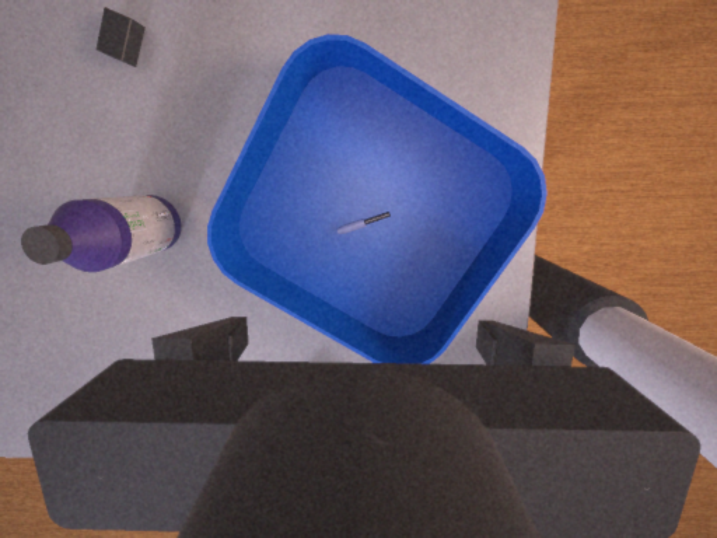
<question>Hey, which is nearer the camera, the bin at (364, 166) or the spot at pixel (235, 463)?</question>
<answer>The spot at pixel (235, 463).</answer>
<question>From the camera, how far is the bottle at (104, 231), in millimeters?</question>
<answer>314mm.</answer>
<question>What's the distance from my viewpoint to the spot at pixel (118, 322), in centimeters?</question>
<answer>45.9cm.</answer>
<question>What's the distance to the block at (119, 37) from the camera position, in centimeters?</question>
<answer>35.9cm.</answer>
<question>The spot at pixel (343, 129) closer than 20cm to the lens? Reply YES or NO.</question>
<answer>NO.</answer>
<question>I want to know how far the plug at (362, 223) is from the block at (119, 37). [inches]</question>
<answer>11.9in.</answer>
